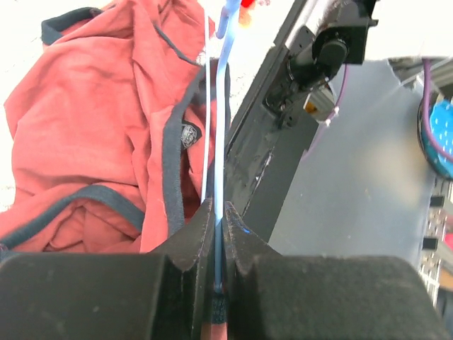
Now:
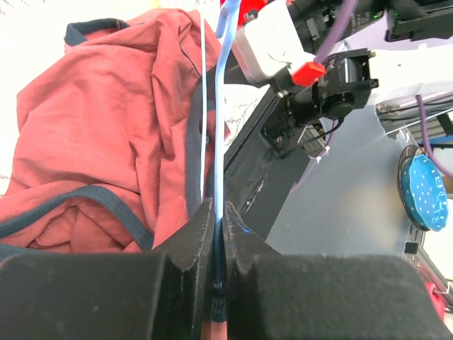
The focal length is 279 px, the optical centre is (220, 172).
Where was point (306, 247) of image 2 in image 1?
[322, 214]
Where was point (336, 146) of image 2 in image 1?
[346, 106]
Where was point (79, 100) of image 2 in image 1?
[65, 100]
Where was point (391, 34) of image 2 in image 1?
moved
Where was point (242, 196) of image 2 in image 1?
[250, 172]
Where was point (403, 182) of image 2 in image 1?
[424, 134]
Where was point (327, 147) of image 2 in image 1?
[336, 108]
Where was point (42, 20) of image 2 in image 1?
[16, 22]
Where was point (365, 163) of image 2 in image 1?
[380, 118]
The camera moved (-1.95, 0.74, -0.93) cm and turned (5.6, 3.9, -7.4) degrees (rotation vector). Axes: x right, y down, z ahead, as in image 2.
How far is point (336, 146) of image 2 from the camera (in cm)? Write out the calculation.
Same point in image 1: (346, 106)
Lens distortion: small
Corrected for the turn = (346, 106) rotated by (-5.6, -3.9, 7.4) degrees = (327, 150)
Disparity in x = 327 − 336 = -9 px, too small to triangulate
Depth by eye ≈ 57.8 cm
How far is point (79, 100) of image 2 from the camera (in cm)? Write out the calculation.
Same point in image 1: (65, 100)
Lens distortion: small
Corrected for the turn = (65, 100) rotated by (-5.6, -3.9, 7.4) degrees = (53, 105)
Disparity in x = 53 − 79 = -26 px
Pixels from centre = 53 − 220 = -167 px
Depth = (focal length × move right − pixels from centre × move ahead) / disparity = (279 × (-1.95) − (-167) × (-0.93)) / (-26) = (-544.05 − 155.31) / (-26) = -699.36 / (-26) = 26.9 cm
